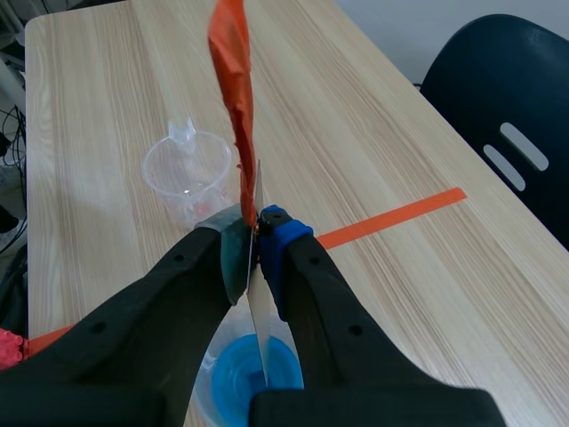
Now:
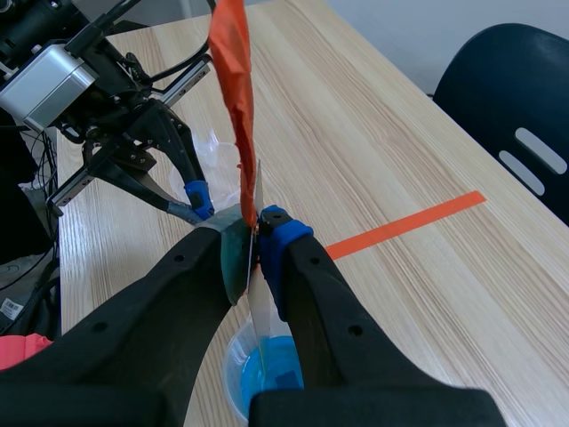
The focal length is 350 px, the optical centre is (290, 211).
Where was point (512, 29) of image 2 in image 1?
[504, 21]
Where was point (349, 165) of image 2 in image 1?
[332, 156]
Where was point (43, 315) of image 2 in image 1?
[14, 303]
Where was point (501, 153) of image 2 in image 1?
[486, 147]
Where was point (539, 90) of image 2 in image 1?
[526, 85]
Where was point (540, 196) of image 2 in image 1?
[520, 192]
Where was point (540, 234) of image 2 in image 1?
[517, 233]
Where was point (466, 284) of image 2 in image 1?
[442, 282]
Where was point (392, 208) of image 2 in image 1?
[373, 203]
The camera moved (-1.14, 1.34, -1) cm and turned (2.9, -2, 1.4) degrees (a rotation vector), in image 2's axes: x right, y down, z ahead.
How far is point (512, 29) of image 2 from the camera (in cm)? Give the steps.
In image 1: (504, 21)
Lens distortion: small
Without the rotation = (504, 21) rotated by (-2.9, 2, -1.4) degrees = (511, 34)
Shift in y = 34 − 29 = 5 px, too small to triangulate
Estimated depth ≈ 59.0 cm
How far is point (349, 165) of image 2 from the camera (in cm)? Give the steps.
In image 1: (332, 156)
Lens distortion: small
Without the rotation = (332, 156) rotated by (-2.9, 2, -1.4) degrees = (343, 173)
Shift in y = 173 − 165 = 8 px, too small to triangulate
Estimated depth ≈ 50.7 cm
